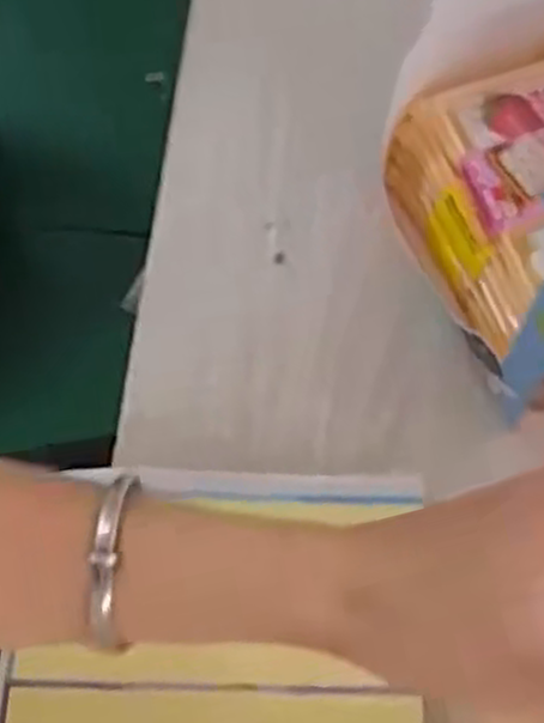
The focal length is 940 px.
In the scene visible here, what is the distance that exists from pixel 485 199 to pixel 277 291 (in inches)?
4.50

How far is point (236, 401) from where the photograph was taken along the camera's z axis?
42.9 cm

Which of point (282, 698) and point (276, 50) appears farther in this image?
point (276, 50)

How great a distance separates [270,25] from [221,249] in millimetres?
147

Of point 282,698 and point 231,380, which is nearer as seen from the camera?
point 282,698

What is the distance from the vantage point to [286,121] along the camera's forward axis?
0.504 metres

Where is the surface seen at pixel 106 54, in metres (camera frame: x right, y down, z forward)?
(-0.241, -0.452, 1.467)

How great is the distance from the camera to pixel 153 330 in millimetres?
440

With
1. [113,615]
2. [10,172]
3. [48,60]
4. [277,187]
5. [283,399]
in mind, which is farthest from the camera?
[48,60]

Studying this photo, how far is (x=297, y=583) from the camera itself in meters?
0.283

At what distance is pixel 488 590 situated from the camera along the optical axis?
25.1 cm

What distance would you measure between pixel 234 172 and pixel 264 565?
0.850 feet

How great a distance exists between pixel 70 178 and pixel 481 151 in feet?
3.116

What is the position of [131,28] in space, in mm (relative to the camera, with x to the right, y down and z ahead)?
(-205, -493, 1472)

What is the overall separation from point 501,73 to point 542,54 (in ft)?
0.069

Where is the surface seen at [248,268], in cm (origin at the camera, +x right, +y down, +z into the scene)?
(-1.0, -4.4, 45.9)

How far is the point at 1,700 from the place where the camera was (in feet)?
1.273

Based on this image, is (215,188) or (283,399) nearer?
(283,399)

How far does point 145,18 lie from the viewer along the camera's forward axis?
146.5 cm

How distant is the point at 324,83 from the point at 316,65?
0.046 ft

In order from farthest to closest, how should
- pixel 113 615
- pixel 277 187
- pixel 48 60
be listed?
pixel 48 60 > pixel 277 187 > pixel 113 615

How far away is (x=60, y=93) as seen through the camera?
1519mm

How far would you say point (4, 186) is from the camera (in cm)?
125.6
